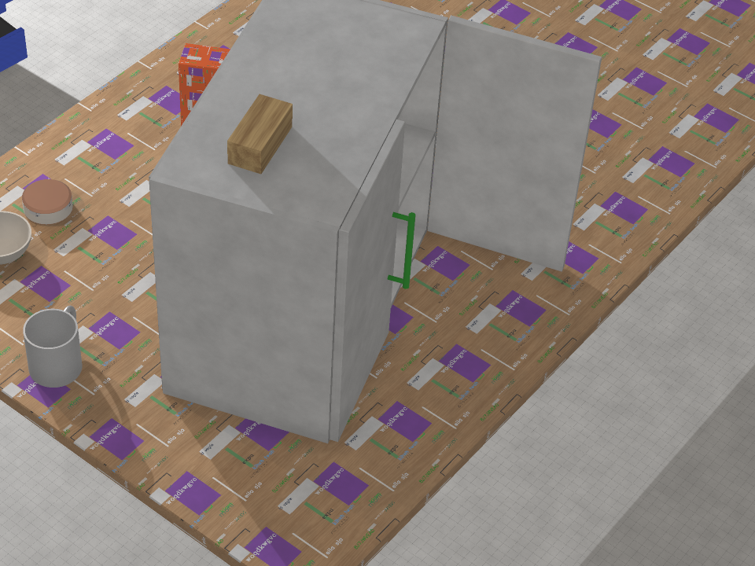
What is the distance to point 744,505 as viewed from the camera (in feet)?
11.524

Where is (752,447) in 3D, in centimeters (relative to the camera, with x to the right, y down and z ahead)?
(76.0, 33.4, 361.2)

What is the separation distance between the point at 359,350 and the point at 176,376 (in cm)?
29.4

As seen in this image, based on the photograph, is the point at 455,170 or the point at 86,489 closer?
the point at 455,170

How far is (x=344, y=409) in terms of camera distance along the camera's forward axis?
2760 mm

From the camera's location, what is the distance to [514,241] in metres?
3.046

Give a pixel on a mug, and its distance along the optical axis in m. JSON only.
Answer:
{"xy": [53, 347], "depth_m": 2.881}

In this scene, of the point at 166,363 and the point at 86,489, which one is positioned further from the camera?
the point at 86,489

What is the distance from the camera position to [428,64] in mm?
2834

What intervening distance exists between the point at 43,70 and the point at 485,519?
164.1 cm

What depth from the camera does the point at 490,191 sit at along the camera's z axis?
117.52 inches

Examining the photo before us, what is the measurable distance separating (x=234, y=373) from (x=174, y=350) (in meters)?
0.101

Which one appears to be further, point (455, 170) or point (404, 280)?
point (455, 170)

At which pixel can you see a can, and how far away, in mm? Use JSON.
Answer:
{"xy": [47, 201], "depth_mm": 3065}

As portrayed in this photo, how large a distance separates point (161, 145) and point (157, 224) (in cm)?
69.9

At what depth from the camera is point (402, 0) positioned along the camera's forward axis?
3.549 metres

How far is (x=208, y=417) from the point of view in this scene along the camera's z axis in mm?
2804

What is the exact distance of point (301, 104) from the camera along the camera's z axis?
2614 mm

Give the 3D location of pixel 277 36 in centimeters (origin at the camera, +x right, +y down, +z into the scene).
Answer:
(-15.3, -37.6, 271.8)
